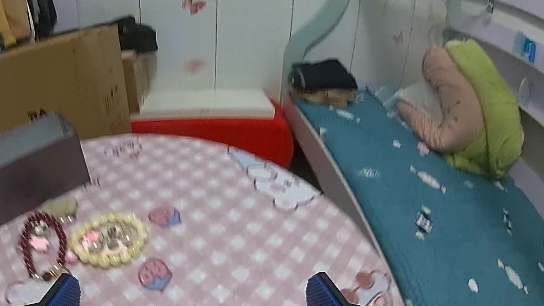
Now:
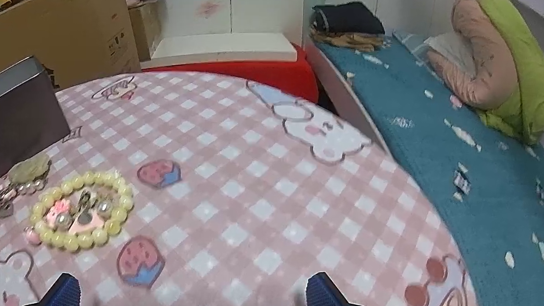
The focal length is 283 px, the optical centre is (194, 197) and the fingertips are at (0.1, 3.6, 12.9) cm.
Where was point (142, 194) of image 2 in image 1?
[153, 230]
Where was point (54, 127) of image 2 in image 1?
[76, 175]
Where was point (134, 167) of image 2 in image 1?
[146, 211]
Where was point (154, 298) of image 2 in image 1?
[166, 296]
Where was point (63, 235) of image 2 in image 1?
[98, 256]
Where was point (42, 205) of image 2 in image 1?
[77, 234]
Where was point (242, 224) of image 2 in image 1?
[223, 251]
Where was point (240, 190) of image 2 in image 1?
[222, 229]
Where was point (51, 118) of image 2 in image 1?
[75, 168]
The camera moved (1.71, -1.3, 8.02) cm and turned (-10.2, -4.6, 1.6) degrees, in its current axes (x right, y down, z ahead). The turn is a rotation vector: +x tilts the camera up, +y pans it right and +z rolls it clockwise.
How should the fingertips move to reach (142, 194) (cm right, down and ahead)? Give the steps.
In image 1: (153, 230)
Lens distortion: small
Corrected for the turn = (153, 230) rotated by (10.2, 4.6, -1.6) degrees = (176, 180)
Shift in x = 176 - 142 = 34 px
Pixels from centre = 176 - 194 = -18 px
Depth = (focal length * move right - pixels from centre * move ahead) / shift = (283 * 1.71 - (-18) * 8.02) / 34 = (483.93 - (-144.36)) / 34 = 628.29 / 34 = 18.5 cm
Right of the camera = (x - centre x) * depth / focal length = (142 - 194) * 18.5 / 283 = -3.4 cm
Down from the camera = (y - centre y) * depth / focal length = (194 - 197) * 18.5 / 283 = -0.2 cm
From the fingertips = (right, down, depth) - fingertips = (-3.4, -0.2, 18.5) - (0.1, 3.6, 12.9) = (-3.5, -3.8, 5.6) cm
Between the fingers? no
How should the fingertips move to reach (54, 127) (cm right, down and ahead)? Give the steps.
In image 1: (76, 175)
Lens distortion: too large to triangulate
Estimated depth ~ 23.2 cm
Right of the camera ~ -13.0 cm
Down from the camera ~ -6.4 cm
From the fingertips = (right, down, depth) - fingertips = (-13.0, -6.4, 23.2) - (0.1, 3.6, 12.9) = (-13.1, -10.0, 10.3) cm
Between the fingers? no
